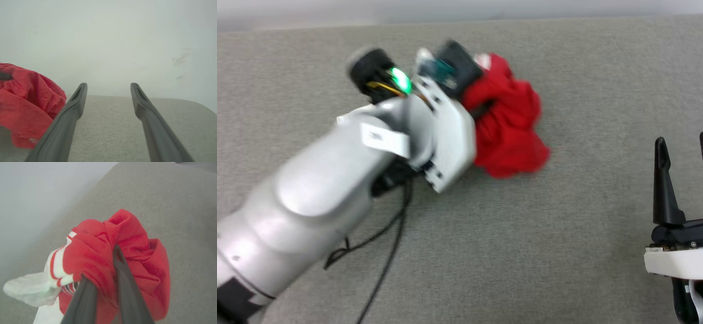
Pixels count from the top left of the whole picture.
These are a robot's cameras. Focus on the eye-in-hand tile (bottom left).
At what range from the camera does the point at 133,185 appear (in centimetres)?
38.9

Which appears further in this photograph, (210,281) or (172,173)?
(172,173)

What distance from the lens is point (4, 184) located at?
29.6 cm

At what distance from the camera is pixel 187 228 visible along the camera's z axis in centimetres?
27.3

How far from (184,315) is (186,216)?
0.241 meters

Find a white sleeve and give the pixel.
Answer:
[28,288]

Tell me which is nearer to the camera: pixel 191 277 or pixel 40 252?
pixel 191 277

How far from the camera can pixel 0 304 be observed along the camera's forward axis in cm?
23.3

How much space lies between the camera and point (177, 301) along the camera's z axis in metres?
0.200

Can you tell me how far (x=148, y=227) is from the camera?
0.282 m

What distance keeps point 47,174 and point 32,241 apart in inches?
10.53

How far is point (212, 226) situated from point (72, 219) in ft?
1.283

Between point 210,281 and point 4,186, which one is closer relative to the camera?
point 210,281

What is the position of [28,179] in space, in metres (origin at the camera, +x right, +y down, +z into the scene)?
(-0.249, -0.199, 0.331)

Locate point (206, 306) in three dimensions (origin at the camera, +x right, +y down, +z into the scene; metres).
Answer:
(0.183, 0.121, 0.196)

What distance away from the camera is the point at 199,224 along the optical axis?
0.278 m

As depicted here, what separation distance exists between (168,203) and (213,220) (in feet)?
0.421

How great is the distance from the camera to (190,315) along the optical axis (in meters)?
0.191
